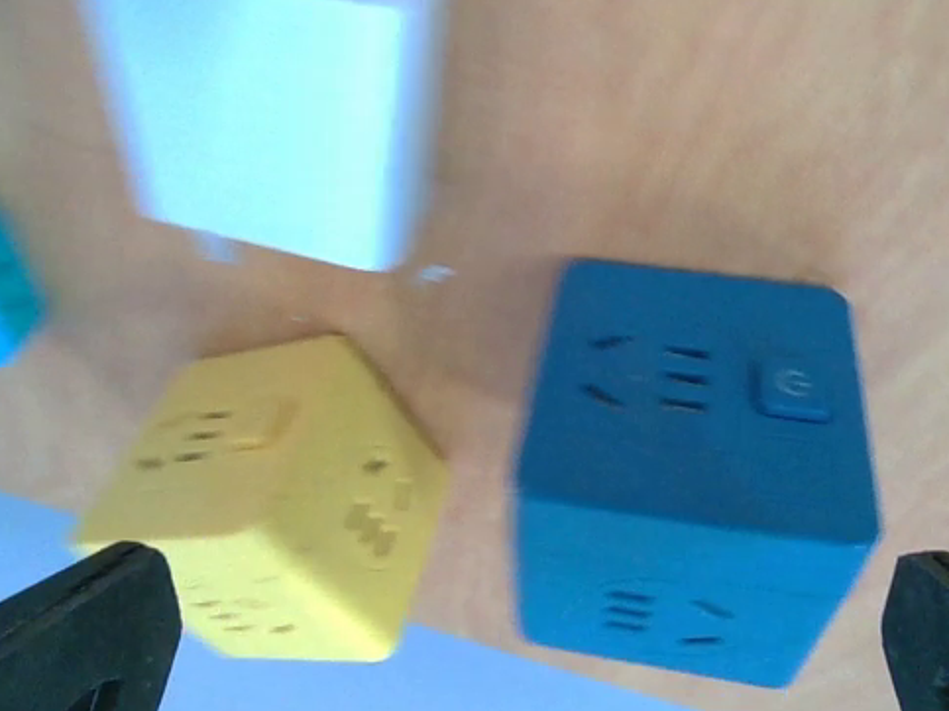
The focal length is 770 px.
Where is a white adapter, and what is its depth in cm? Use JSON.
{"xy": [268, 34], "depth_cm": 10.8}
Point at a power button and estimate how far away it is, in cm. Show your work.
Location: (792, 383)
Edge pixels: (757, 388), (826, 388)
Span in pixels = 826 - 757 = 69 px
True span ~ 1.2 cm
Depth = focal length * true span / span in pixels = 770 * 1.2 / 69 = 13.4 cm
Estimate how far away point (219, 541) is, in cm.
15.7
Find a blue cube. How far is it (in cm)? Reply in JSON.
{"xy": [696, 497], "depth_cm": 12.1}
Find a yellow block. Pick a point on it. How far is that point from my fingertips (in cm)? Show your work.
Where the fingertips would meet: pixel (531, 586), depth ~ 9.5 cm
Yellow block: pixel (281, 478), depth ~ 16.5 cm
Ahead = object depth - fingertip depth = 16.5 - 9.5 = 7.0 cm
Right of the fingertips ~ -5.3 cm
Down from the fingertips ~ 0.1 cm
Straight-line distance = sqrt(ahead**2 + right**2 + down**2) = sqrt(7.0**2 + (-5.3)**2 + 0.1**2) = 8.8 cm
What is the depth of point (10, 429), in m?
0.27
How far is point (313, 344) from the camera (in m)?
0.19
